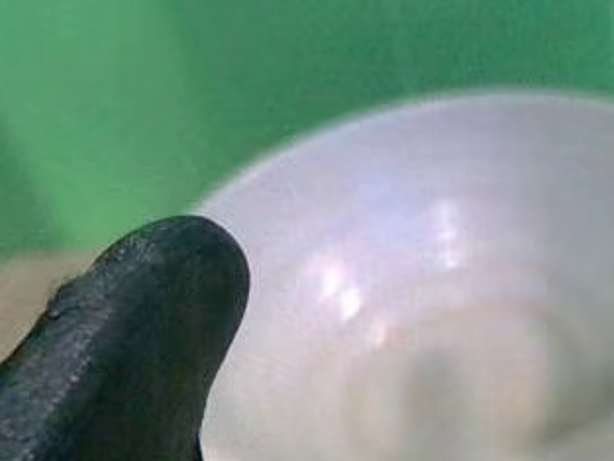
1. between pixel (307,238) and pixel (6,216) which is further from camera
I'd go with pixel (6,216).
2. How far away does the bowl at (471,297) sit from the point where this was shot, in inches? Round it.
About 10 inches.
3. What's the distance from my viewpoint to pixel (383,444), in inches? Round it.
It's roughly 9 inches from the lens.
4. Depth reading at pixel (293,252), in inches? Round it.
I'd say 10 inches.
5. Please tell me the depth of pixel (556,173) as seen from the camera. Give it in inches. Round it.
Approximately 9 inches.
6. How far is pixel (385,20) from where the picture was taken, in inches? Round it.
Estimated at 11 inches.
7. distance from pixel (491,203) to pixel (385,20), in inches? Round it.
roughly 3 inches
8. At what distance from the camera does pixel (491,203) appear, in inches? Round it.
Around 10 inches.
